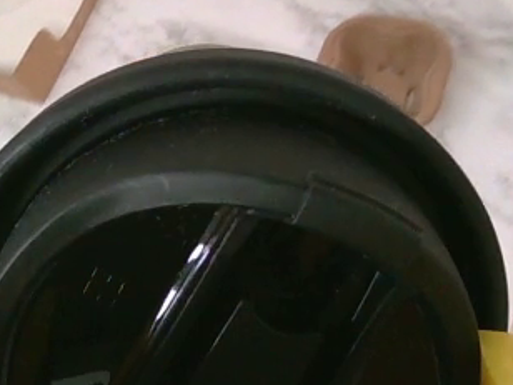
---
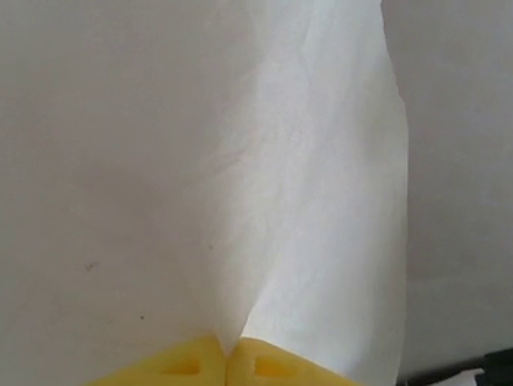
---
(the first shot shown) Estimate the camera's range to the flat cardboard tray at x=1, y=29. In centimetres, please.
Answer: About 70.2 centimetres
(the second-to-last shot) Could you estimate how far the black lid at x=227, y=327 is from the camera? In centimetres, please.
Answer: About 8.5 centimetres
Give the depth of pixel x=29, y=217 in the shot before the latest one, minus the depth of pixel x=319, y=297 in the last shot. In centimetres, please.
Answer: -6.6 centimetres
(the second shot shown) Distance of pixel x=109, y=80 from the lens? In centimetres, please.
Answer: About 14.1 centimetres
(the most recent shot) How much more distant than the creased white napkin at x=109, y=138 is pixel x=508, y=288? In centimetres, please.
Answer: About 57.7 centimetres
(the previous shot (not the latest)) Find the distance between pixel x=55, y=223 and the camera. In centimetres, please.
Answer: About 7.8 centimetres
